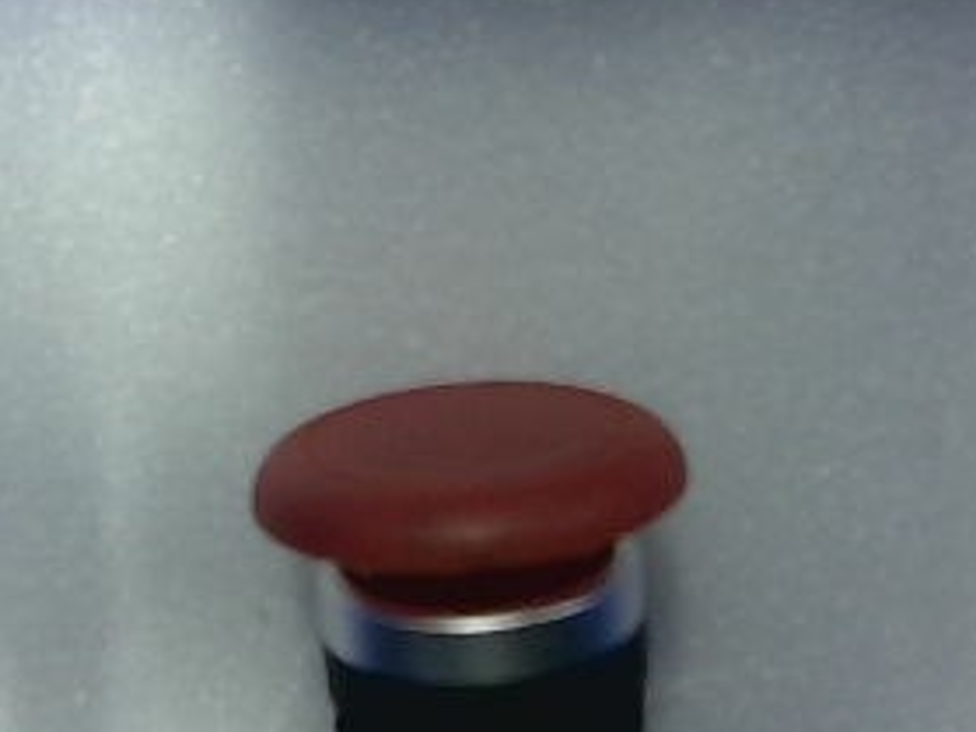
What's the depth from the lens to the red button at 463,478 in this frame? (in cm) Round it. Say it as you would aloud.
fifteen centimetres

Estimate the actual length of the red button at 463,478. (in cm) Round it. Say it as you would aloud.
four centimetres

